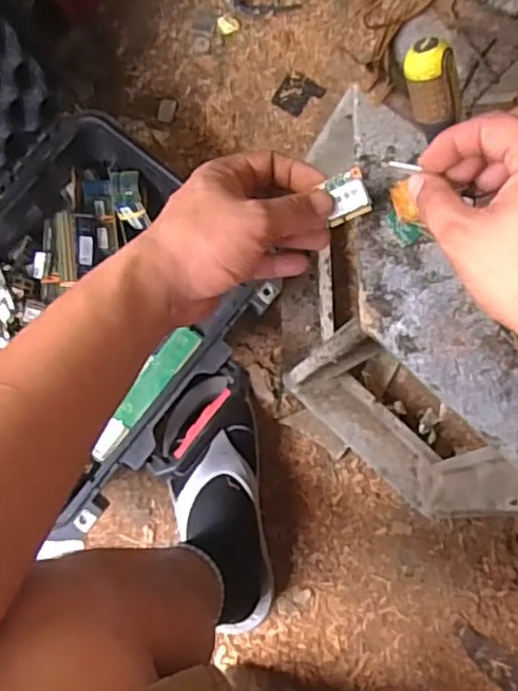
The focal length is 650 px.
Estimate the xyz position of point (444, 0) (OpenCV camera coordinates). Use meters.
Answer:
(0.111, -0.205, 0.391)

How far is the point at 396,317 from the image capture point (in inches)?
15.42

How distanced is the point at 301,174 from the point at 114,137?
1.235 ft

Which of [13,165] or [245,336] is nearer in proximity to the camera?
[13,165]

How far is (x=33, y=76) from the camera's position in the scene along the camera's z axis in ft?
2.044

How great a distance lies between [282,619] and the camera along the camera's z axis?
2.413ft

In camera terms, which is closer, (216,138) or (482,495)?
(482,495)

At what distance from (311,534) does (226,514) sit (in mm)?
131

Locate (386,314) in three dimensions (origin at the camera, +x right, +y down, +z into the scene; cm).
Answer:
(7.7, -1.8, 39.2)

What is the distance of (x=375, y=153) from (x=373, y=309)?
3.82 inches

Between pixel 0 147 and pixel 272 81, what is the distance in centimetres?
32.9

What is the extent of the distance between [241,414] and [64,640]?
483 millimetres

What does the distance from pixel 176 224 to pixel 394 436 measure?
0.454 metres

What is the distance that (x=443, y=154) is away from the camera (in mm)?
340

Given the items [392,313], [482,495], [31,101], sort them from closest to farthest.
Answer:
[392,313] < [482,495] < [31,101]

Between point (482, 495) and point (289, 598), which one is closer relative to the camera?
point (482, 495)

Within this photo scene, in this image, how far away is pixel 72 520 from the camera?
62.6 centimetres

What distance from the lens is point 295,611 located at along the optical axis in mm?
735

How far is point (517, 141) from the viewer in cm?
30.6

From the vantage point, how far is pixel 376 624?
0.724 metres

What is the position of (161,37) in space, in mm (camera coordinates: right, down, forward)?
(-118, -375, 795)

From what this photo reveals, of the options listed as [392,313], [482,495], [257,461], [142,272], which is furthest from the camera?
[257,461]

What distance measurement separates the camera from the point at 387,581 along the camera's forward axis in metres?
0.730
